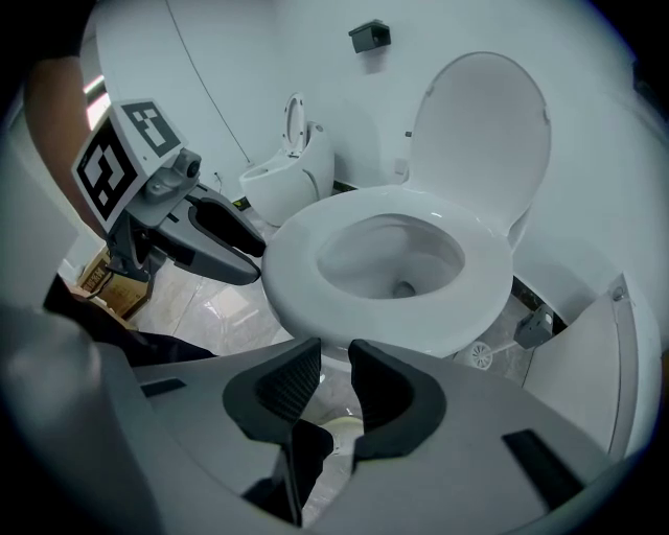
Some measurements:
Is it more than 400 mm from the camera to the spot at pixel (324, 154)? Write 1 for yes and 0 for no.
1
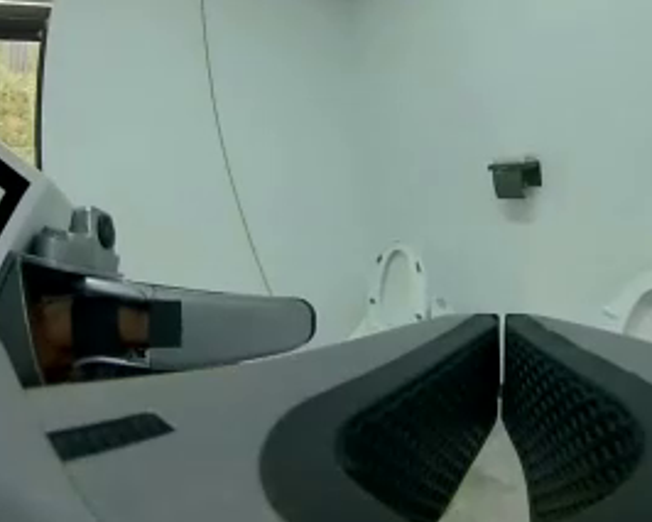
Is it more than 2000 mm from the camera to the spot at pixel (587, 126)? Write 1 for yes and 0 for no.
0
